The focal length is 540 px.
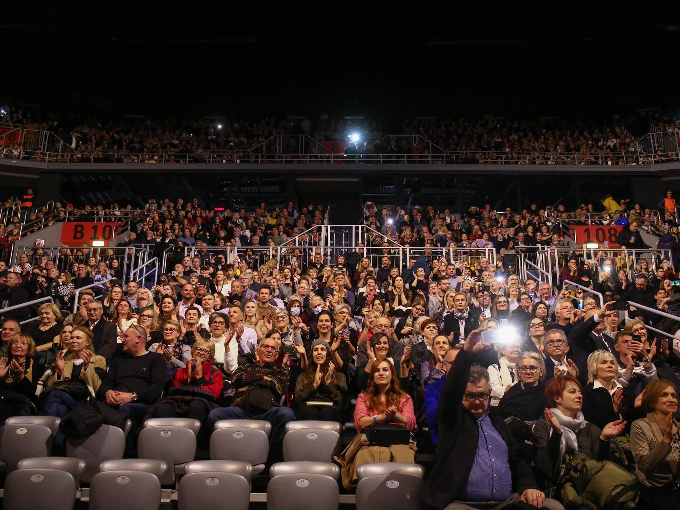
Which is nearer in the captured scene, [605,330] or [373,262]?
[605,330]

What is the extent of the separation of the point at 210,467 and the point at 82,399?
1701 mm

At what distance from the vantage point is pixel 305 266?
1062 cm

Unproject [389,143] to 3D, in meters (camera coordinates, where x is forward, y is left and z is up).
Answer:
(17.24, -1.59, 3.56)

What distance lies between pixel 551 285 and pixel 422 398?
5150 millimetres

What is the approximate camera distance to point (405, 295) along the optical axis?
805cm

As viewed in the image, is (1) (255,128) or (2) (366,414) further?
(1) (255,128)

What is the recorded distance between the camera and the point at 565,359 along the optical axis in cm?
484

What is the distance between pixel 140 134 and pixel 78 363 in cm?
1457

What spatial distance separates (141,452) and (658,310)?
5840mm

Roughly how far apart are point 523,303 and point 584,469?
3596 mm

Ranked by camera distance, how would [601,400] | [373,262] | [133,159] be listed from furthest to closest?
1. [133,159]
2. [373,262]
3. [601,400]

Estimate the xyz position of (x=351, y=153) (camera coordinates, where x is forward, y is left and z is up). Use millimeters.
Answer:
(16641, -356, 3133)

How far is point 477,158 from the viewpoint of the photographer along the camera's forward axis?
1655 centimetres

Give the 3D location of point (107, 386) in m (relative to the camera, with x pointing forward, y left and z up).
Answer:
(4.40, 1.90, -1.08)

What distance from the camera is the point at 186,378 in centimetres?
456

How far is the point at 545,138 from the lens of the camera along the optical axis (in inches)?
677

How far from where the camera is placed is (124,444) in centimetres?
394

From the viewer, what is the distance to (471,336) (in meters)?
2.60

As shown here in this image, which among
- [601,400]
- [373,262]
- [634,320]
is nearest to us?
[601,400]

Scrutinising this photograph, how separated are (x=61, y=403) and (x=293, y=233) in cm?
910

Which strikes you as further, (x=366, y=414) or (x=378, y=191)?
(x=378, y=191)

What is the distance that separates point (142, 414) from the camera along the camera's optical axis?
14.2 feet
